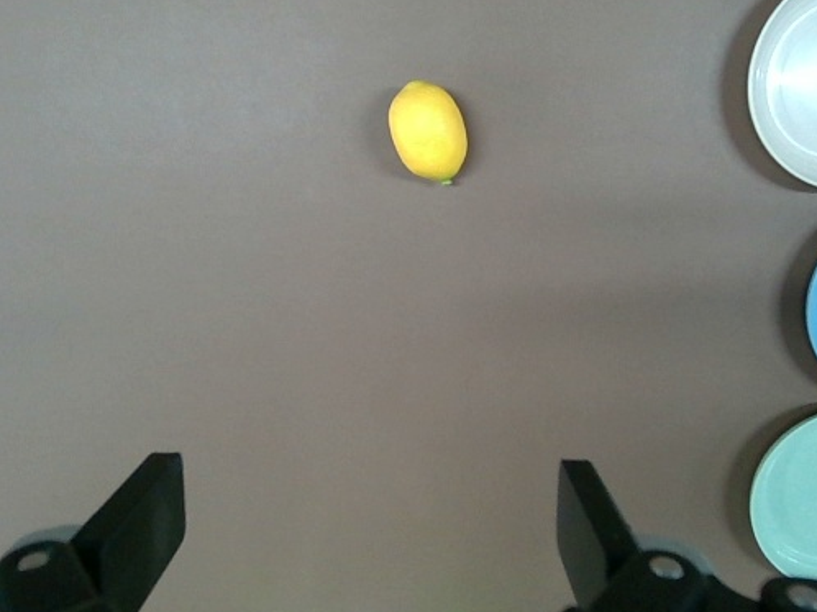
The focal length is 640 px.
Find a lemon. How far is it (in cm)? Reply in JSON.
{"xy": [427, 127], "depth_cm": 52.2}
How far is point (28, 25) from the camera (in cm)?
57.6
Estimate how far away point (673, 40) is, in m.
0.565
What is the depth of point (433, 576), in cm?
66.6
